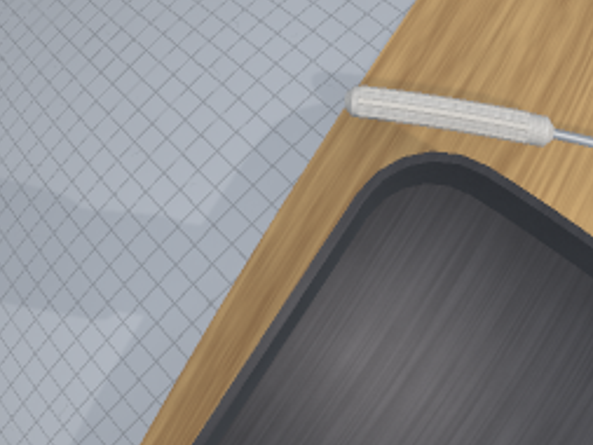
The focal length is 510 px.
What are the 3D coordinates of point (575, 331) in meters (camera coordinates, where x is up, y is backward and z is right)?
(-0.034, -0.150, 0.093)

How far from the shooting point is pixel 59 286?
18.8 centimetres

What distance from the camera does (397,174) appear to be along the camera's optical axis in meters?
0.150

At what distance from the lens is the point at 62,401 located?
0.178 m

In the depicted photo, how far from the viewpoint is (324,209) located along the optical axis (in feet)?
0.576

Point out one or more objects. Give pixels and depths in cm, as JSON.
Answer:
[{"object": "screwdriver", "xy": [474, 120], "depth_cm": 16.2}]

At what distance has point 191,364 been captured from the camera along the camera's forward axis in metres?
0.172

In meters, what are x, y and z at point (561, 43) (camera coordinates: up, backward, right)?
(0.073, -0.175, 0.102)

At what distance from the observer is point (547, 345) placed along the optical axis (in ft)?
0.494

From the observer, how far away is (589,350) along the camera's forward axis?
0.485 feet

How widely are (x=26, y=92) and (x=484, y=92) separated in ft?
0.642

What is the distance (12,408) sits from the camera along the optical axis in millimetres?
181
